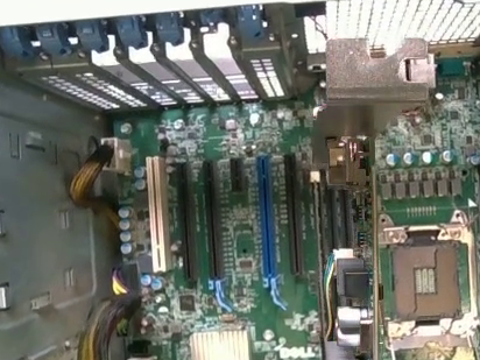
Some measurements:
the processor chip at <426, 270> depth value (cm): 34.5
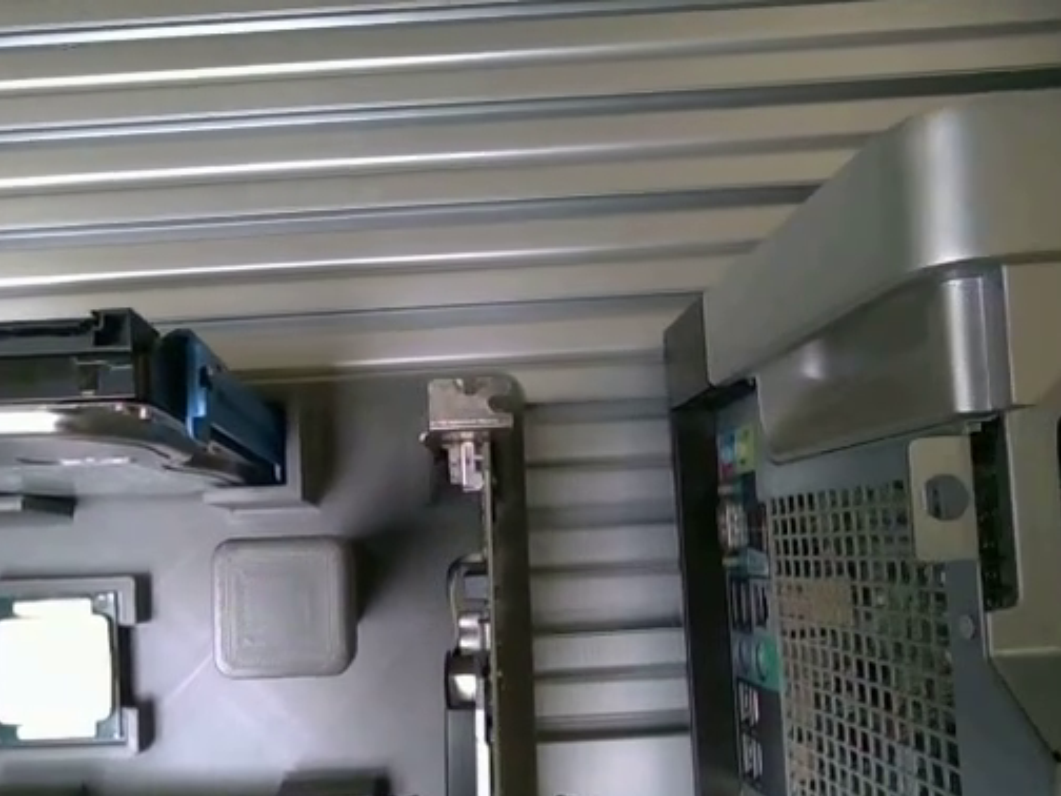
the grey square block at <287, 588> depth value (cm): 17.0
